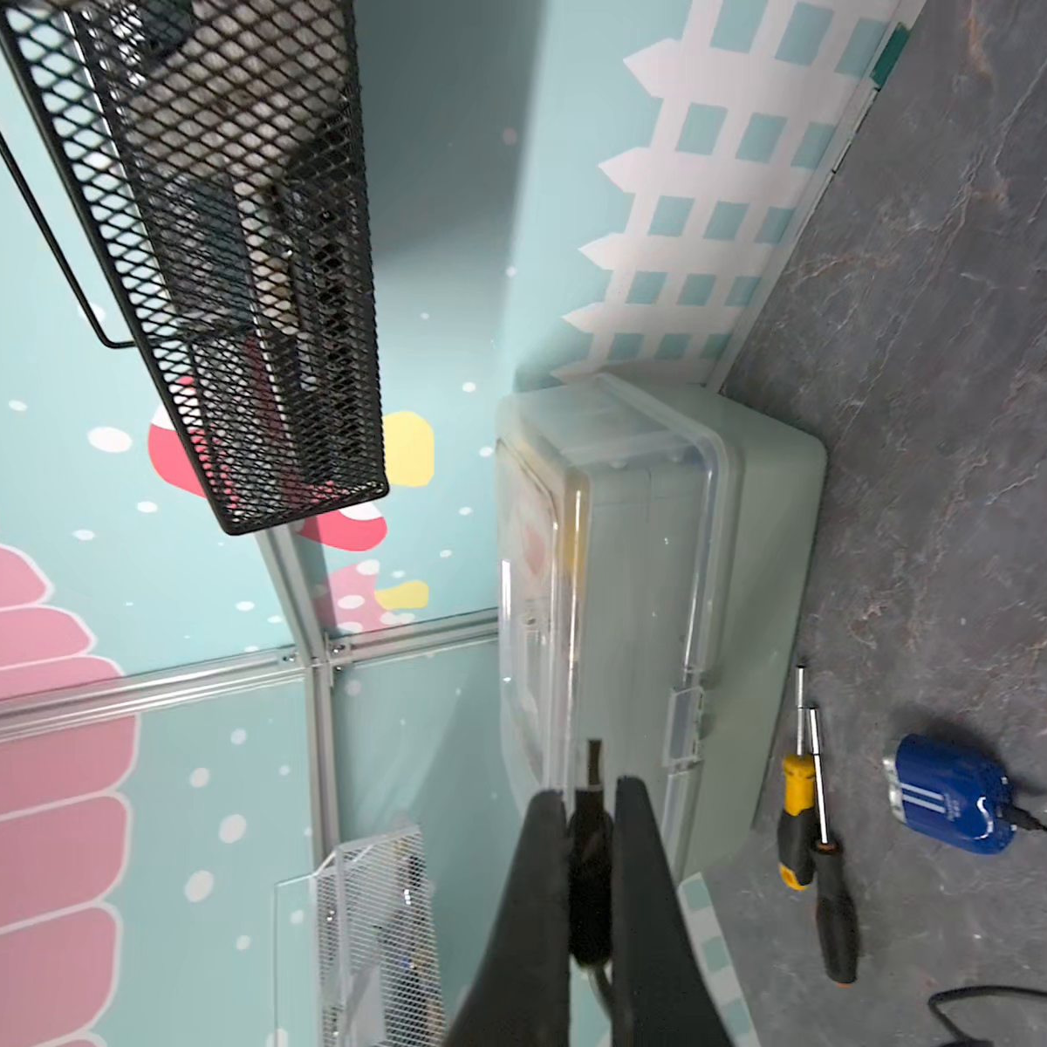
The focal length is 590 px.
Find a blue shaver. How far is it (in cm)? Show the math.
Position in the image: (953, 790)
Opposite edges: (935, 839), (965, 749)
Size in the image = √((965 - 935)² + (839 - 749)²) = 95 px
Real size ≈ 5.5 cm
Depth = focal length · real size / size in the image = 590 · 5.5 / 95 = 34.2 cm
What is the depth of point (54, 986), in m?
0.591
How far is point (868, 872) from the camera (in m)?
0.455
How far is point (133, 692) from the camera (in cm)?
73.0
